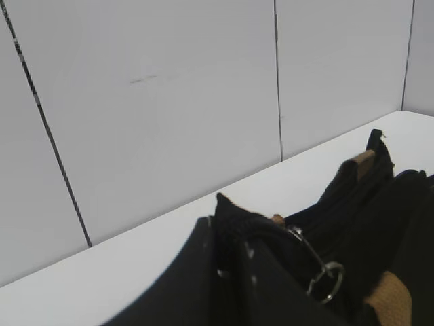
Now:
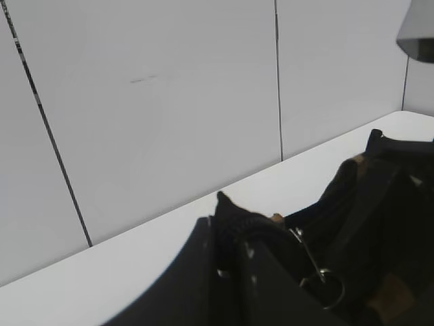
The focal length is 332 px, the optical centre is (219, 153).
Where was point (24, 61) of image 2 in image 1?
[23, 62]
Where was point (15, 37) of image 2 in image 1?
[14, 37]
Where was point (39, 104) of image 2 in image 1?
[39, 105]
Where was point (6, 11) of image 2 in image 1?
[5, 11]
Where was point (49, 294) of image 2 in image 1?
[49, 295]
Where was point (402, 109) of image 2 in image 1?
[401, 108]
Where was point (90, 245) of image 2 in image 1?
[90, 245]
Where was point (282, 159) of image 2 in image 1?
[282, 160]
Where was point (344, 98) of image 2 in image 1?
[344, 98]
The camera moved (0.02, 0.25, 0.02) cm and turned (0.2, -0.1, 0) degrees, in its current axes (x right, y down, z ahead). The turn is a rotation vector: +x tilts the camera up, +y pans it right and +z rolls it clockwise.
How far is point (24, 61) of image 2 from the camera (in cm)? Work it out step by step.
In image 1: (23, 62)
Lens distortion: small
Without the rotation = (23, 62) rotated by (-0.2, 0.1, 0) degrees = (24, 63)
Disparity in y = 63 - 61 = 2 px, too small to triangulate
Depth by eye ~ 42.8 cm
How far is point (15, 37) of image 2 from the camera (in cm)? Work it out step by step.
In image 1: (14, 37)
Lens distortion: small
Without the rotation = (14, 37) rotated by (-0.2, 0.1, 0) degrees = (15, 38)
Disparity in y = 38 - 37 = 1 px, too small to triangulate
Depth by eye ~ 41.4 cm
